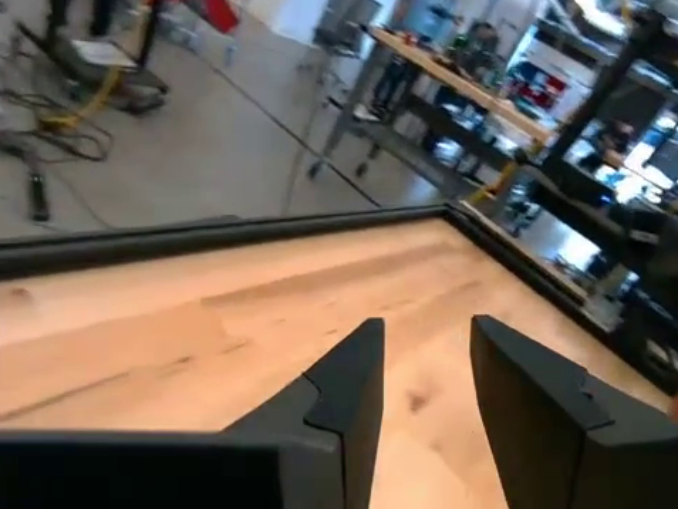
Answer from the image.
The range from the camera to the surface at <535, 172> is 1.07 m.
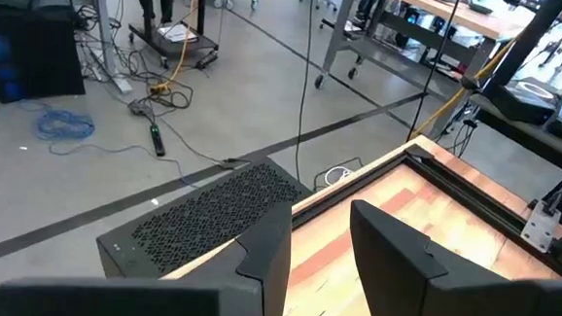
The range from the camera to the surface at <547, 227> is 0.67 m.
